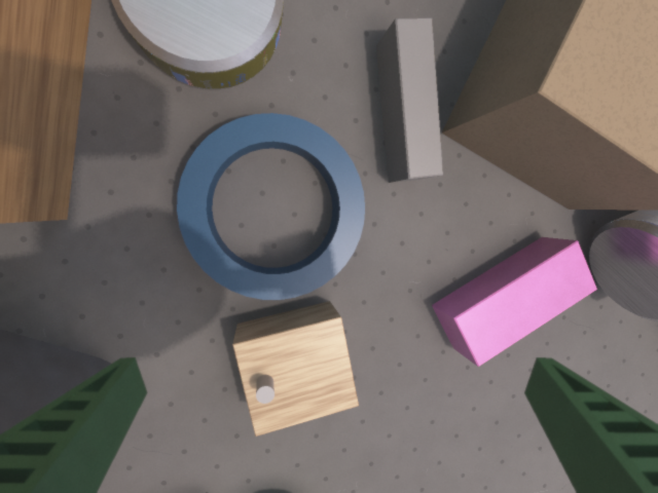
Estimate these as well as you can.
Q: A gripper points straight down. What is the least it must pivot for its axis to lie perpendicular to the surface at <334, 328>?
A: 0°
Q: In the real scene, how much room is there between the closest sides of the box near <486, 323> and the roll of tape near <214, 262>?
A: 7.6 cm
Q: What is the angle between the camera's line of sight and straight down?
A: 12°
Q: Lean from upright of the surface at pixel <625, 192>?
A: 0°
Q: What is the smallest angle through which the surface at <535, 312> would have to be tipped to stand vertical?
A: 90°
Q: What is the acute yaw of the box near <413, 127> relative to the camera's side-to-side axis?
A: 83°
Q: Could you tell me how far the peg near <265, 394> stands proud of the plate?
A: 1.3 cm
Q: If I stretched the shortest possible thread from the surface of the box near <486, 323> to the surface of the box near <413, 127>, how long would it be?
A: 8.3 cm
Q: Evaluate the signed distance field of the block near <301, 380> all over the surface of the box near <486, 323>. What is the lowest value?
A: 7.1 cm
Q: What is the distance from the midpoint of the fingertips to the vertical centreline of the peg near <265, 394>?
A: 5.6 cm
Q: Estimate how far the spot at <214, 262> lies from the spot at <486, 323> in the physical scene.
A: 17.3 cm
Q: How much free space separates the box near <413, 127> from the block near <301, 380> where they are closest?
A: 8.9 cm
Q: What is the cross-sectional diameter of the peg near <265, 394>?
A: 1.0 cm
